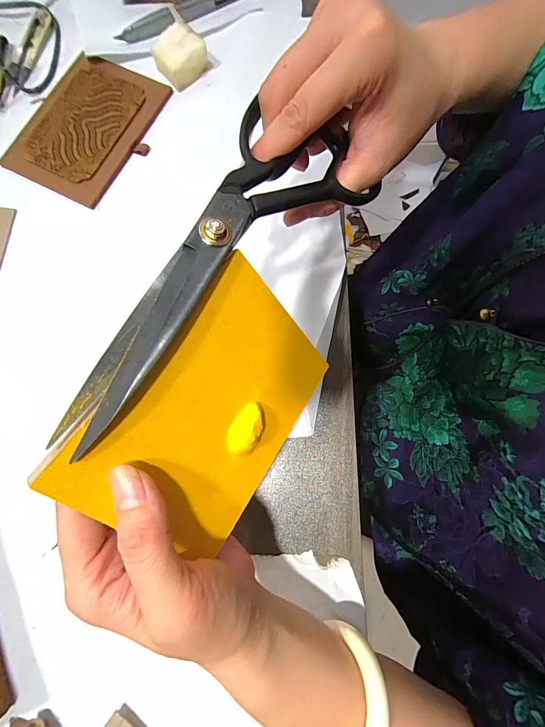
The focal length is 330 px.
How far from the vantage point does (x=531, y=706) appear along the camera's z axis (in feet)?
0.666

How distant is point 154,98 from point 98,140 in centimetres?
7.4

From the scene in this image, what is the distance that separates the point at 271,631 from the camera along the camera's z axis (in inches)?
7.04

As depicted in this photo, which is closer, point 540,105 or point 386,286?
point 540,105

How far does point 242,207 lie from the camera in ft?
0.561

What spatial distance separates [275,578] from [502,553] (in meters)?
0.163

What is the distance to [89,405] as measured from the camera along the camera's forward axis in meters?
0.136

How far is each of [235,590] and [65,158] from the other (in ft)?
1.321

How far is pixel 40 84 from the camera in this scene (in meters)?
0.352

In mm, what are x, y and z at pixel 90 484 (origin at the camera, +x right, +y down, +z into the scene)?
(-76, 50, 137)

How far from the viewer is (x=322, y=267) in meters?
0.306

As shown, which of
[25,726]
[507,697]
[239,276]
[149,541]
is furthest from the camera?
[25,726]

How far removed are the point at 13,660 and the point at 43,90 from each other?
0.528 meters

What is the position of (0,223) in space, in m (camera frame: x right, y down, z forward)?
(-0.267, -0.137, 0.323)

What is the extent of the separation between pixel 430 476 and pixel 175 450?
10.21 inches

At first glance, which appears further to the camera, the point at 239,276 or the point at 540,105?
the point at 540,105

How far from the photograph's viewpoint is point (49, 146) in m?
0.331

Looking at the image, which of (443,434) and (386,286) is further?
(386,286)

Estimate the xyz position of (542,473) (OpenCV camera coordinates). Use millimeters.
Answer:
(163, 67, 199)

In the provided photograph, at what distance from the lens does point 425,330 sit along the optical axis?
0.339m

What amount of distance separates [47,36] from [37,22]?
0.028 meters

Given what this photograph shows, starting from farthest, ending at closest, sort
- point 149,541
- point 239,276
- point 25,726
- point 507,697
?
1. point 25,726
2. point 507,697
3. point 239,276
4. point 149,541

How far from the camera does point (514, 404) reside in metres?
0.220
